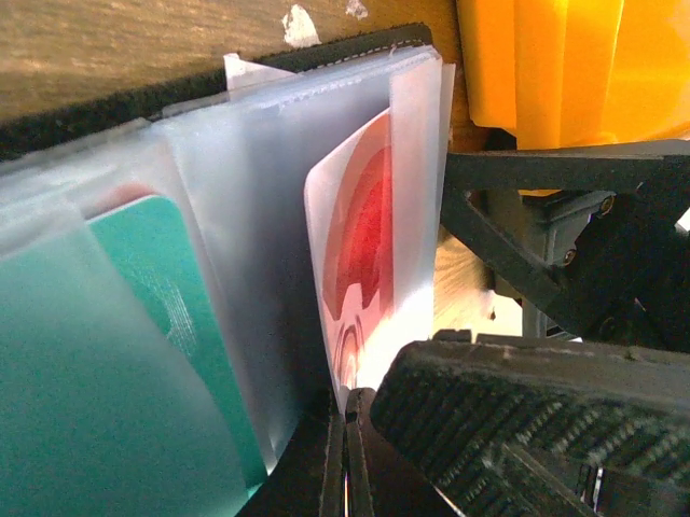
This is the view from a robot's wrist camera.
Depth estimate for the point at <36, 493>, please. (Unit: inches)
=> It's roughly 1.7 in from the lens.
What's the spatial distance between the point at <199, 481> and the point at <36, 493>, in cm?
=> Approximately 2.3 cm.
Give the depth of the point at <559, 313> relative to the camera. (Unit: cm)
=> The camera is 13.9 cm from the point at <559, 313>.
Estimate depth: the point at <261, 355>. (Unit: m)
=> 0.070 m from the camera.
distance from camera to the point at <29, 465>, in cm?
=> Around 4.3 cm.
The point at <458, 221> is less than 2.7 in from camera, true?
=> No
